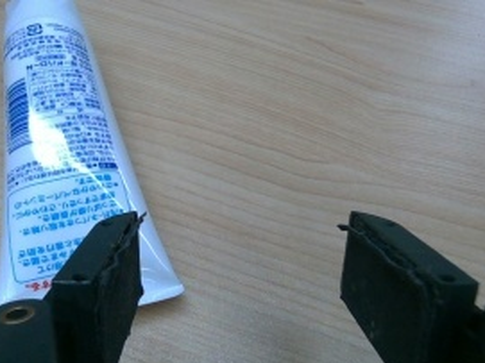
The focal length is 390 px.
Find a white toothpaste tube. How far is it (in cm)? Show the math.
Pixel: (70, 185)
Edges: (6, 151), (127, 156)
Size in pixels = √((127 − 6)² + (156 − 151)²) = 121 px
True size ≈ 4.4 cm
Depth = focal length × true size ÷ size in pixels = 390 × 4.4 ÷ 121 = 14.2 cm
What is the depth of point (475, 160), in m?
0.183
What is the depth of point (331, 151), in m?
0.182
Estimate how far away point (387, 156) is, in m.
0.181
